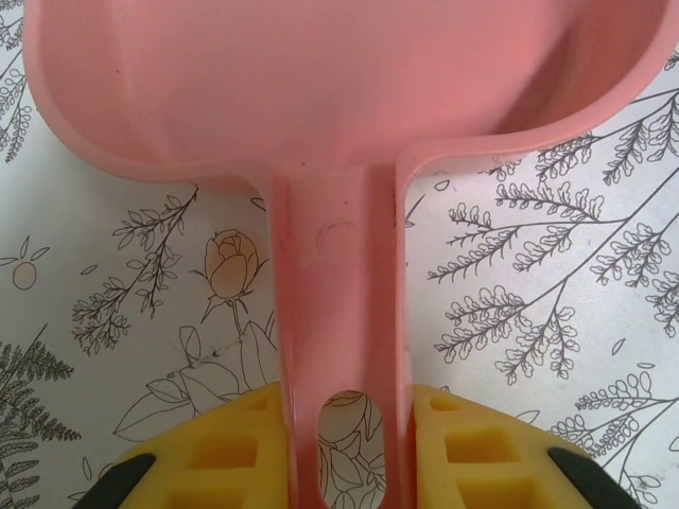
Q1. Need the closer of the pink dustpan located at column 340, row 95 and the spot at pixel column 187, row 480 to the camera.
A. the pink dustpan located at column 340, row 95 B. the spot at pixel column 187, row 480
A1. B

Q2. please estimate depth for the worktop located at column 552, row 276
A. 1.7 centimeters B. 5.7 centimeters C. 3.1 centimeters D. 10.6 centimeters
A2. D

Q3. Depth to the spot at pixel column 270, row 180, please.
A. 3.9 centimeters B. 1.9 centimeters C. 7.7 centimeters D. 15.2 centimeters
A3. C

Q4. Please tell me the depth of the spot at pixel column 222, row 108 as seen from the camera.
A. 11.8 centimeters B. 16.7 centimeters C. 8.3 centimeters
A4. A

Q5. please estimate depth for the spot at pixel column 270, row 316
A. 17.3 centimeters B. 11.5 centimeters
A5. B

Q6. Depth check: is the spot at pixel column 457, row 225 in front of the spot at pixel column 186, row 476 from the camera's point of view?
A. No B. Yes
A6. A

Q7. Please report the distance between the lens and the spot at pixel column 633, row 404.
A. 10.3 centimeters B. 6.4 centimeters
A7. A

